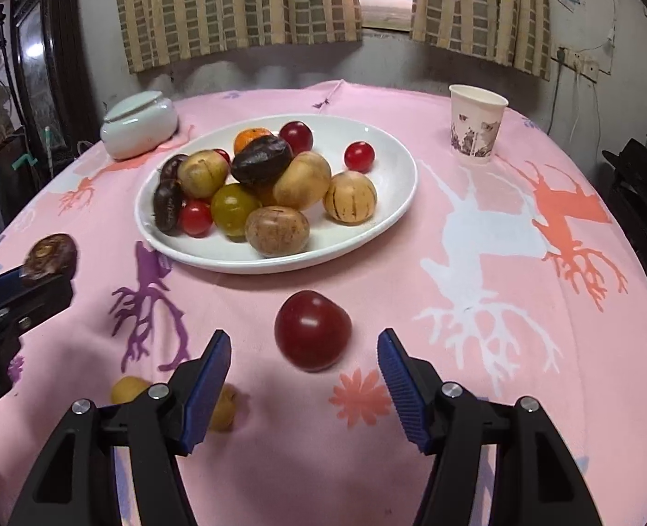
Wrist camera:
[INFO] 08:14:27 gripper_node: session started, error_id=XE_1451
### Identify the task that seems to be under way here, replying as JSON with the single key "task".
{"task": "picking up fruit from the table, perhaps to put it on the plate"}

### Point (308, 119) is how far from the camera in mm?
317 mm.

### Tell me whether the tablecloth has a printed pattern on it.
Yes, the tablecloth is printed with animal and branch-like designs.

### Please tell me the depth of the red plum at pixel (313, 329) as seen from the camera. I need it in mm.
131 mm.

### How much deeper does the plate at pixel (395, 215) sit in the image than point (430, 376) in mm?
93 mm.

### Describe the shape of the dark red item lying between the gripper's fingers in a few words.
Round, slightly oval

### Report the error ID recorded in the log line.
XE_1451

